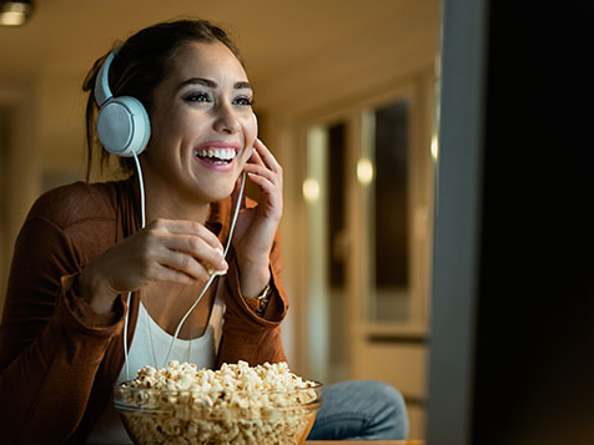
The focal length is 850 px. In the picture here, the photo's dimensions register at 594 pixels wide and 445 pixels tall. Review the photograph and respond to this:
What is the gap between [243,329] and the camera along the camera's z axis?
1288mm

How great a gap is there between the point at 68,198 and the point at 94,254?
0.31 ft

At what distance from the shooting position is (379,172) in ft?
17.5

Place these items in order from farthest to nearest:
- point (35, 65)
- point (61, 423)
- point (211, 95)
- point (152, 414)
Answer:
point (35, 65)
point (211, 95)
point (61, 423)
point (152, 414)

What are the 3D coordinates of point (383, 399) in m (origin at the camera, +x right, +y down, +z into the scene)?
(0.15, 0.31, 1.50)

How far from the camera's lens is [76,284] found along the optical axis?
0.98 meters

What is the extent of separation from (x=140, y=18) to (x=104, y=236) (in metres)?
3.70

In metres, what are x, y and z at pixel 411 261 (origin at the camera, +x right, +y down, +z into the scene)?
(0.66, 0.23, 4.98)

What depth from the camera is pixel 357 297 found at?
17.9ft

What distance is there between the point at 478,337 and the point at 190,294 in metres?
0.94

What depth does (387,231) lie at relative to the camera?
5229 millimetres

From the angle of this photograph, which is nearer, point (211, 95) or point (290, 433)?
point (290, 433)

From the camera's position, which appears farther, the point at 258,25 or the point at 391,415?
the point at 258,25

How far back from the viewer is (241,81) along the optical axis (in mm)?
1360

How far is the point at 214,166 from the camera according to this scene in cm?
133

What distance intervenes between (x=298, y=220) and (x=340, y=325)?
864 mm

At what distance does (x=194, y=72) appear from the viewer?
134 centimetres

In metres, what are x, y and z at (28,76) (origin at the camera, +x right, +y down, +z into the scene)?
(-1.91, -1.03, 6.03)

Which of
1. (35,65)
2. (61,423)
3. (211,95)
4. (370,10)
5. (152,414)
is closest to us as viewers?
(152,414)

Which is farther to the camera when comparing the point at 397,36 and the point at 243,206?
the point at 397,36

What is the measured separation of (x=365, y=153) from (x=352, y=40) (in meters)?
0.71

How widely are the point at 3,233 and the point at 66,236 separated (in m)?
5.76

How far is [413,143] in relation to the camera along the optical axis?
497 centimetres
